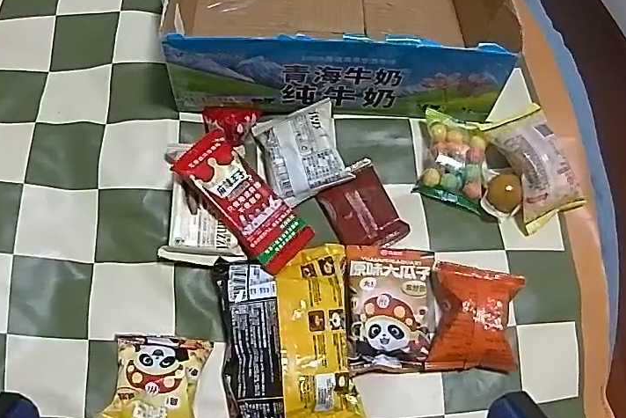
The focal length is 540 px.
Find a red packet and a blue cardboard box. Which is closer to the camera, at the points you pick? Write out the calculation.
Red packet: pixel (246, 206), depth ≈ 41.7 cm
Blue cardboard box: pixel (382, 7), depth ≈ 51.0 cm
Compare the depths: 41.7 < 51.0
Closer to the camera: red packet
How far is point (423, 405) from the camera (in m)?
0.366
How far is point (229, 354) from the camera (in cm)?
38.4
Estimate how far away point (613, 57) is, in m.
1.630
